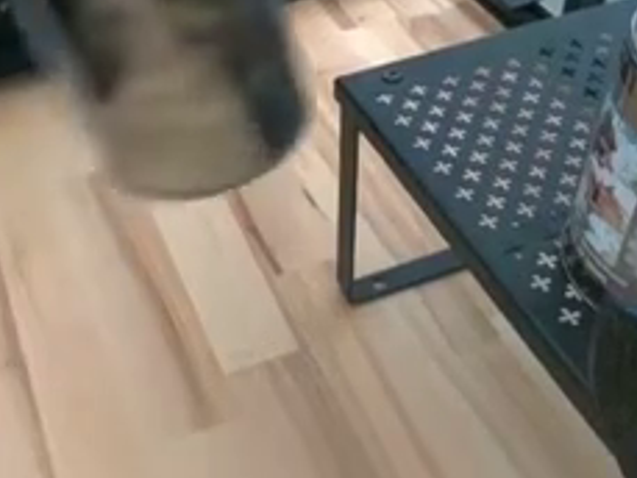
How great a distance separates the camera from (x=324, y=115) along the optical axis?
0.601 meters

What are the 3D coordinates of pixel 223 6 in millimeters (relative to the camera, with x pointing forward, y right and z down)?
(246, -27, -65)

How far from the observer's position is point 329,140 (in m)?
0.585

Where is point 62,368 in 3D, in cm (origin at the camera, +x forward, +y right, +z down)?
(45.6, -13.2, 6.6)

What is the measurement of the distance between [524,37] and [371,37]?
25.5cm

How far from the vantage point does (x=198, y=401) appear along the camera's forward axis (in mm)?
445

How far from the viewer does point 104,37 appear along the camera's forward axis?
0.243 m

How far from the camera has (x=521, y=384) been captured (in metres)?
0.458

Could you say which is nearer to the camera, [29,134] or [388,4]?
[29,134]

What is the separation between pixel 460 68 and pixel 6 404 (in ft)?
0.888

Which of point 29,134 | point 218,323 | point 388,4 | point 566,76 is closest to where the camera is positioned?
point 566,76

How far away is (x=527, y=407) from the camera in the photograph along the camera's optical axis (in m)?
0.449

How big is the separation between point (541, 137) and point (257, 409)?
18.4cm

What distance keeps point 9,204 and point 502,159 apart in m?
0.313

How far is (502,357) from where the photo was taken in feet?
1.539

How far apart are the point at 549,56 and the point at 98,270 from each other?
0.262m

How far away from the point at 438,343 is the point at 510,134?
137 mm

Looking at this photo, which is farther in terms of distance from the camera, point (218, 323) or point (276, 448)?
point (218, 323)

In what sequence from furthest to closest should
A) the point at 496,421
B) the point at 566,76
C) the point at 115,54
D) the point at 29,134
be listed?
the point at 29,134, the point at 496,421, the point at 566,76, the point at 115,54

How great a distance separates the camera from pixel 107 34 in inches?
9.56

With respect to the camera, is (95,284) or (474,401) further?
(95,284)

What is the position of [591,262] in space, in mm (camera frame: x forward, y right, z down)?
(308, 87, 7)

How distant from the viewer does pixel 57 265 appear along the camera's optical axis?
1.657 feet
